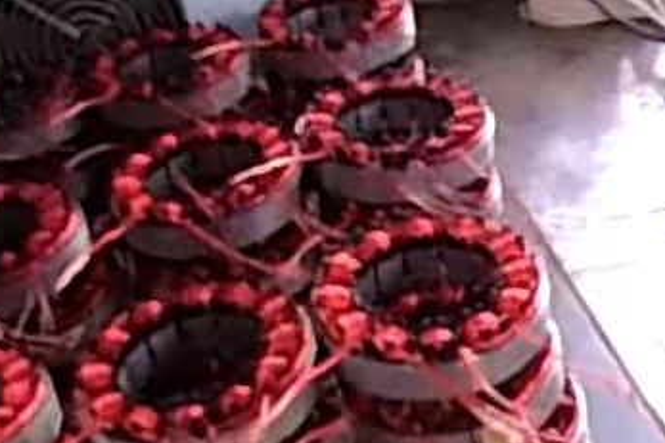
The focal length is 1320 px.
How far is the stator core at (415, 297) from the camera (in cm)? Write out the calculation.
Edges: (310, 308), (549, 308)
Real span ≈ 9.1 cm
Apparent span = 549 - 310 = 239 px
Distance = focal length * real span / apparent span = 1320 * 9.1 / 239 = 50.3 cm
